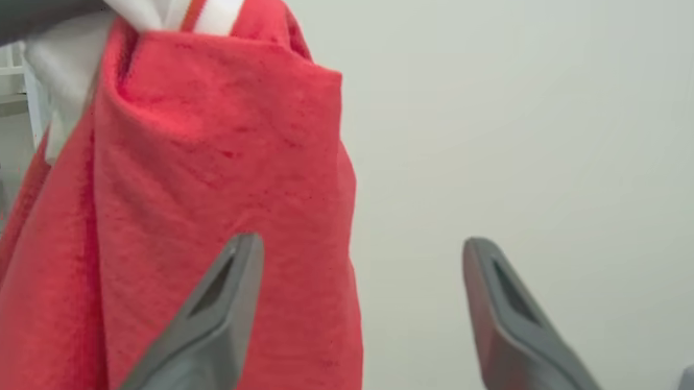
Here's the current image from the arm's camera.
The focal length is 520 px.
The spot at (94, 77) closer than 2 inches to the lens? no
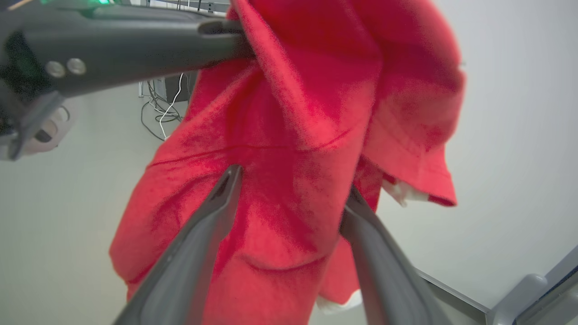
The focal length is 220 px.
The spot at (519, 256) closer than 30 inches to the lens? yes
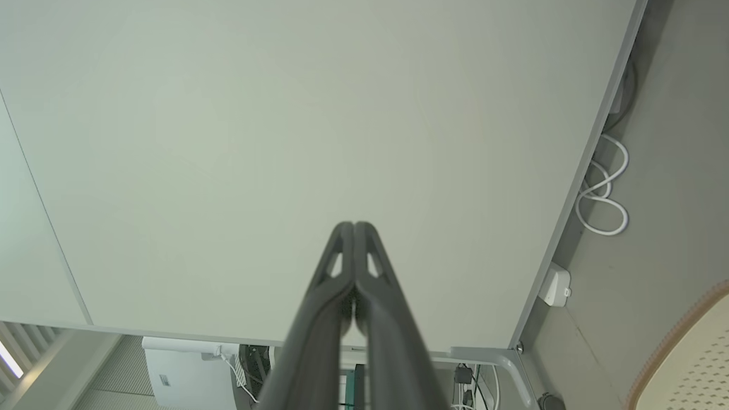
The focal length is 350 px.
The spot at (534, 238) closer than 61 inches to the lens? yes
